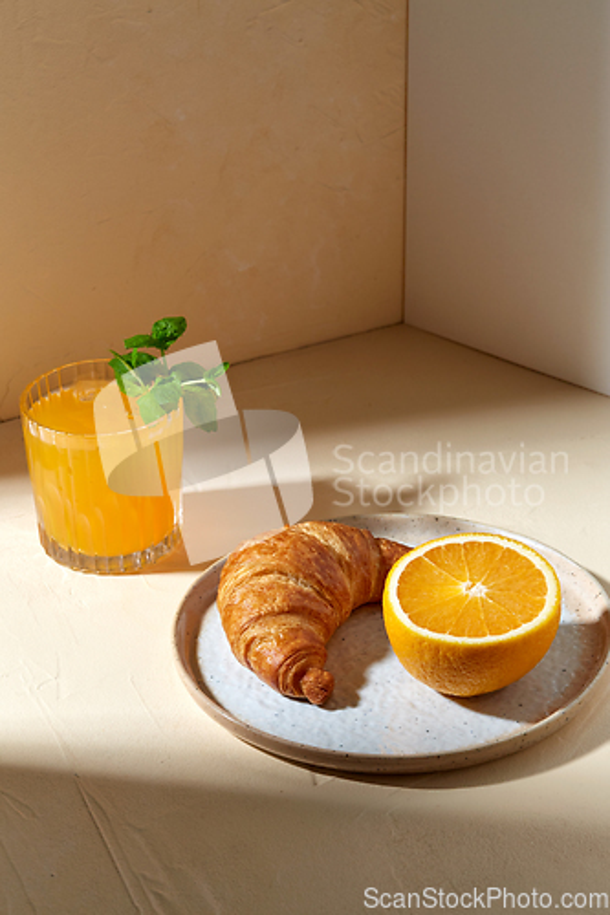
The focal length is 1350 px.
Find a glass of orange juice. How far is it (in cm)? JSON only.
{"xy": [85, 476], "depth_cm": 67.6}
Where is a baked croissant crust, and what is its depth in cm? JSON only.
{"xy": [299, 599], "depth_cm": 61.1}
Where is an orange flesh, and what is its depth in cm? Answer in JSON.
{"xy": [471, 590], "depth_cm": 58.7}
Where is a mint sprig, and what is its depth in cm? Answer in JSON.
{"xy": [167, 379], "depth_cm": 67.0}
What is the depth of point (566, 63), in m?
0.856
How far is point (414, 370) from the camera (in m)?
0.963
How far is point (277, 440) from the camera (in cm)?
86.1
